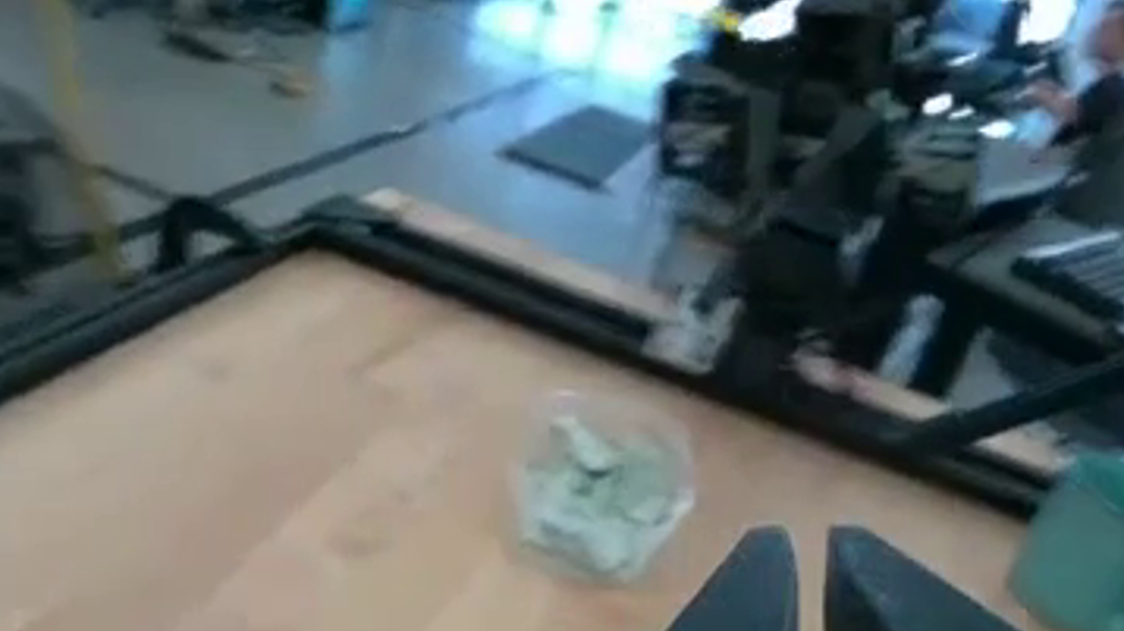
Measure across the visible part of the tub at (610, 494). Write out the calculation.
Physical size ≈ 9.8 cm
Edge pixels: (524, 469), (692, 507)
Size in the image = sqrt((692 - 524)^2 + (507 - 469)^2) = 172 px
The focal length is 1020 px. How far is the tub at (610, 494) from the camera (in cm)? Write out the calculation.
Depth = focal length * physical size / size in the image = 1020 * 9.8 / 172 = 58.1 cm
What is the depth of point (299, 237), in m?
0.77
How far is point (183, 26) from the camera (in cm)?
402.7
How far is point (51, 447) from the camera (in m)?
0.49
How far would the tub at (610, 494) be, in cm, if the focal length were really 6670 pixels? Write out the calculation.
Depth = focal length * physical size / size in the image = 6670 * 9.8 / 172 = 380.0 cm
